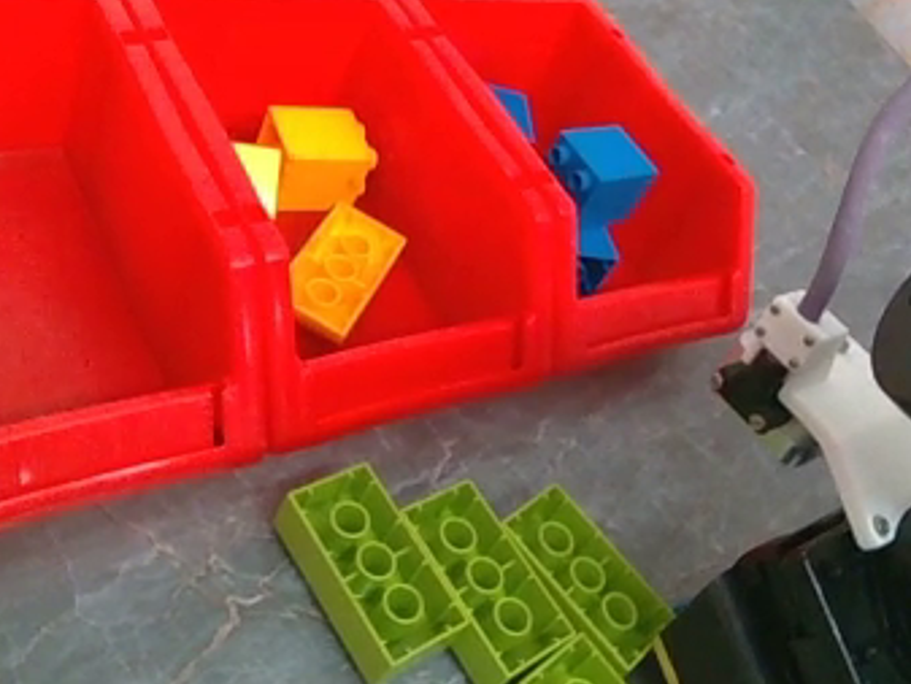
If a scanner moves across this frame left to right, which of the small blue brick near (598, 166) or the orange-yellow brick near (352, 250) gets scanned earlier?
the orange-yellow brick
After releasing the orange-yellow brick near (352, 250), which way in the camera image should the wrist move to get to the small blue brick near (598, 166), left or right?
right
